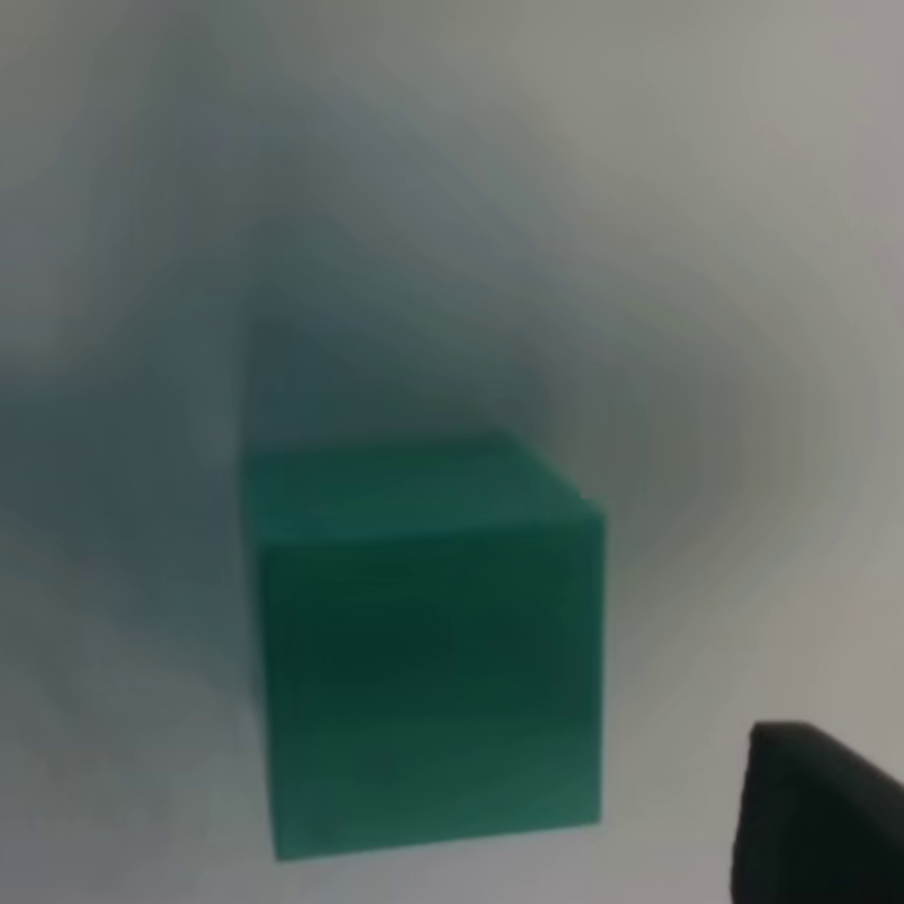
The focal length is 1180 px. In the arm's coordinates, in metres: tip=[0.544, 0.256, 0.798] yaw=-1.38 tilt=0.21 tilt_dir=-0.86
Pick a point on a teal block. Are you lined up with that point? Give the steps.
Teal block: at (429, 575)
Spot straight below the gripper: (351, 706)
Gap right in the picture ≈ 0.009 m
Gap up in the picture ≈ 0.015 m
Picture right, in the arm's axes = (cos(yaw), sin(yaw)) = (cos(-1.38), sin(-1.38)) = (0.190, -0.982)
Picture up, in the arm's axes = (-sin(yaw), cos(yaw)) = (0.982, 0.190)
Move = gap right × picture right + gap up × picture up = 0.009 × (0.190, -0.982) + 0.015 × (0.982, 0.190) = (0.016, -0.006) m
Target = tip + move = (0.544, 0.256) + (0.016, -0.006) = (0.560, 0.250) m
Distance to move = √(0.016² + (-0.006)²) = 0.017 m
Lined up (within 0.02 m)? 0.017 < 0.02, so yes
